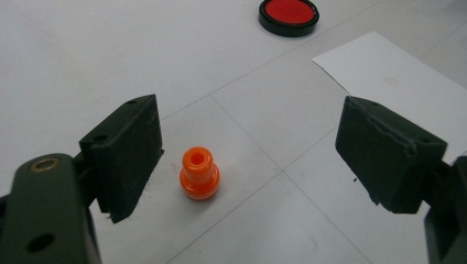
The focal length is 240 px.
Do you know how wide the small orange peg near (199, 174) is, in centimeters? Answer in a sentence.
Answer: The span of the small orange peg near (199, 174) from edge to edge is 2.5 centimeters.
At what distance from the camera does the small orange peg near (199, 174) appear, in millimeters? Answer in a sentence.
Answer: Measured from the camera, the small orange peg near (199, 174) is 137 millimeters away.
